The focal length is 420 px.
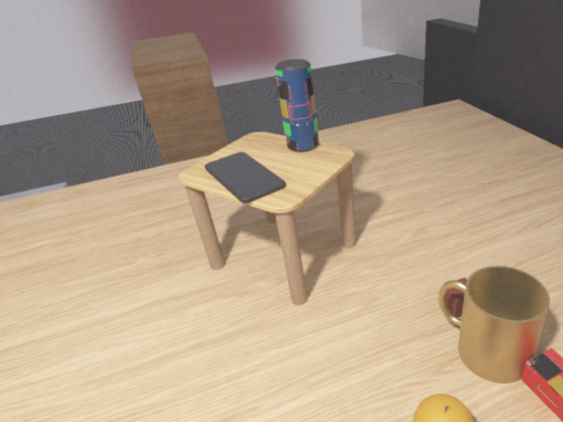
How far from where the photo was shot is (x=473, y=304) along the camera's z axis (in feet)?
1.47

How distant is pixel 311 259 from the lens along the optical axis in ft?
2.38

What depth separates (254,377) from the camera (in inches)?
21.71

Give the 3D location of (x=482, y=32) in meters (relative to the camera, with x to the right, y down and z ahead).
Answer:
(0.586, -0.524, 1.151)

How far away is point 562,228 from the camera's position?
684 mm

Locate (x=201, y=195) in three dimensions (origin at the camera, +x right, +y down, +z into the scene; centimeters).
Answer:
(-12.0, -2.5, 66.8)

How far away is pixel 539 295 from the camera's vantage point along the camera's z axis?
45.8cm

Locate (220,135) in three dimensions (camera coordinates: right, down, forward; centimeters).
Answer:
(-25.7, -32.9, 187.2)

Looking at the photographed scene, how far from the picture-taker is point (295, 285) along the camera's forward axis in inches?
24.37

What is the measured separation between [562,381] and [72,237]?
0.88 meters

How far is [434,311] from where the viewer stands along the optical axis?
23.02 inches

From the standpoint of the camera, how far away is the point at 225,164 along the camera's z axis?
0.65 m

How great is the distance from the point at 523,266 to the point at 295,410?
1.372 ft

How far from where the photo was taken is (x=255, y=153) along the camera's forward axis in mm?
688
